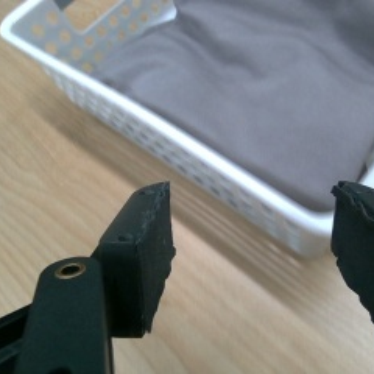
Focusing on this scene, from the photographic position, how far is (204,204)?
0.726 feet

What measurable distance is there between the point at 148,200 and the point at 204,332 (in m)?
0.123

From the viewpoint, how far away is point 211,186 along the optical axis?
205mm

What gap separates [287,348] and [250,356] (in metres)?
0.020

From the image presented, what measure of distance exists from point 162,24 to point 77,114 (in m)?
0.110

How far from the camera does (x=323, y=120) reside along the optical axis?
0.224m

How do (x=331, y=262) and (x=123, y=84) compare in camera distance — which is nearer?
(x=331, y=262)

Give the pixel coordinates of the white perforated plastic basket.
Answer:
[239,200]

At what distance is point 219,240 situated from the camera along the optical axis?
207mm

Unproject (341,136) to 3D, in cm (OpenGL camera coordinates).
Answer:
(10.3, 3.4, -21.5)

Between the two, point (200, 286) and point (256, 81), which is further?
point (256, 81)

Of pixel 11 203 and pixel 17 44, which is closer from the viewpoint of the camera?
pixel 17 44

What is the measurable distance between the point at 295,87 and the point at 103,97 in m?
0.134

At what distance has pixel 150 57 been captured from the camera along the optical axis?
283 millimetres

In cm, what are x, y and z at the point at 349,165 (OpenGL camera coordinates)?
(10.3, 1.3, -20.4)

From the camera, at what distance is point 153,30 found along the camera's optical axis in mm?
305

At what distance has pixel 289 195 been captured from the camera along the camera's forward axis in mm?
205

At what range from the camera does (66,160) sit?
0.273 meters
